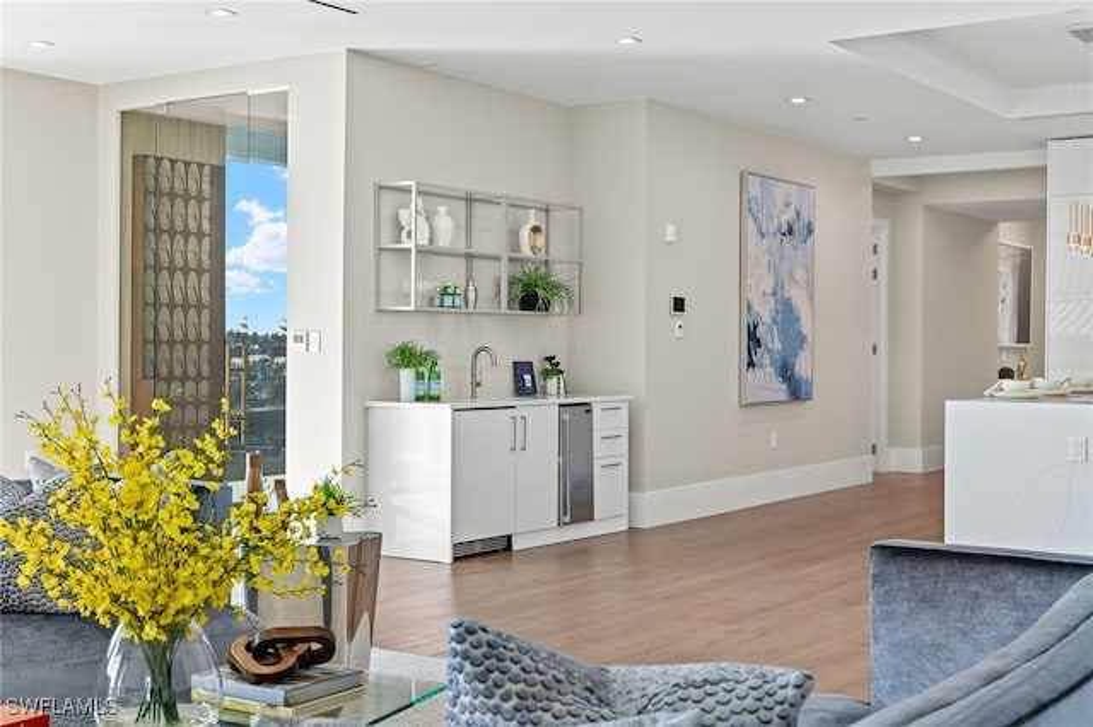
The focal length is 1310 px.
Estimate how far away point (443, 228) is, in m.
7.44
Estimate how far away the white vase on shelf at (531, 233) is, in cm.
821.9
